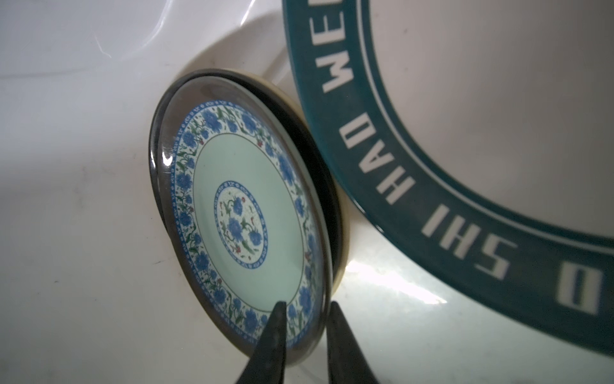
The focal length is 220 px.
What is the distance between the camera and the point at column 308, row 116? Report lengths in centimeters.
7.8 centimeters
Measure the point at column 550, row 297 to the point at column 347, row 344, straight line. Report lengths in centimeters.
5.9 centimeters
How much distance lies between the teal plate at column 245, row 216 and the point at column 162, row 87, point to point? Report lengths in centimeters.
9.2 centimeters
